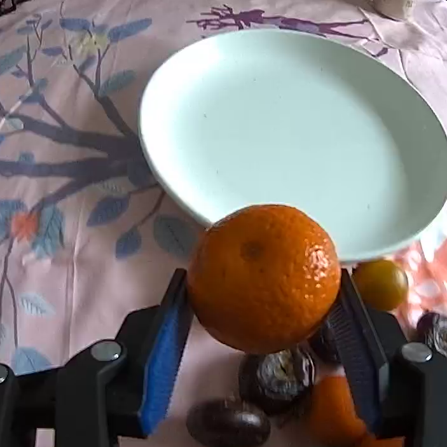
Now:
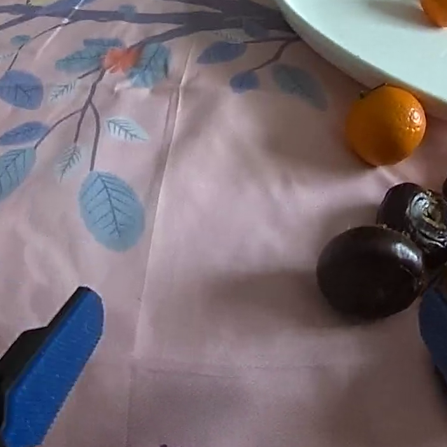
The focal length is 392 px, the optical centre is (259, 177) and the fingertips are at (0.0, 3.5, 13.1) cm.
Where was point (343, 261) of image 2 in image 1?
[202, 428]
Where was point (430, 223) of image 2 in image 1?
[281, 377]
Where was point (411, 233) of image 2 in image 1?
[258, 397]
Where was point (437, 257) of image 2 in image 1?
[287, 404]
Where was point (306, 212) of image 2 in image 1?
[183, 367]
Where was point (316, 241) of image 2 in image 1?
[192, 393]
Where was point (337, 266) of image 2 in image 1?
[199, 429]
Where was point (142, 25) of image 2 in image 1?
[40, 180]
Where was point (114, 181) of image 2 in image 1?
[35, 354]
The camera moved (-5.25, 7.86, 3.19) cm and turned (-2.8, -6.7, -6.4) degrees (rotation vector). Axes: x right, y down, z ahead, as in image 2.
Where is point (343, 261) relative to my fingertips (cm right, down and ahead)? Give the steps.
In image 1: (202, 428)
Lens distortion: too large to triangulate
Estimated depth ≈ 13.4 cm
Right of the camera ≈ 3.0 cm
Down from the camera ≈ 3.0 cm
From the fingertips = (right, down, depth) − fingertips = (3.0, 3.0, 13.4) − (0.0, 3.5, 13.1) = (3.0, -0.5, 0.3) cm
Is that point where the fingertips would close? maybe
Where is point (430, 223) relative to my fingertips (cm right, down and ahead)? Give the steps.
In image 1: (281, 377)
Lens distortion: too large to triangulate
Estimated depth ≈ 15.8 cm
Right of the camera ≈ 7.4 cm
Down from the camera ≈ 2.0 cm
From the fingertips = (right, down, depth) − fingertips = (7.4, 2.0, 15.8) − (0.0, 3.5, 13.1) = (7.4, -1.5, 2.7) cm
Is that point where the fingertips would close? no
